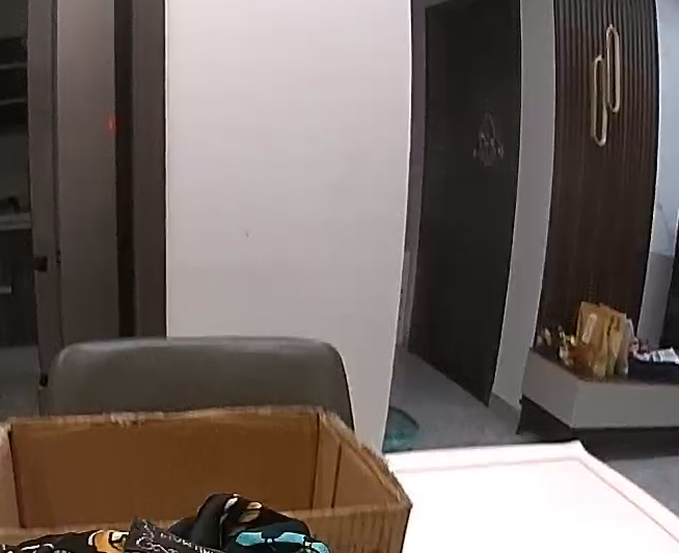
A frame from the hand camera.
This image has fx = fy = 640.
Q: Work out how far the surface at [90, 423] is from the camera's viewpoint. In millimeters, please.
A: 397 millimeters.
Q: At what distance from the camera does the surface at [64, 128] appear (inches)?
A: 59 inches.
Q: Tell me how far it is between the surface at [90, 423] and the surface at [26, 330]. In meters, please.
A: 3.06 meters.
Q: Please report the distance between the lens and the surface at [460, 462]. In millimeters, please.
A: 751 millimeters.
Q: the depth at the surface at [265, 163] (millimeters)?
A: 1462 millimeters.
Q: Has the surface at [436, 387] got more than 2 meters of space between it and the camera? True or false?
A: True.
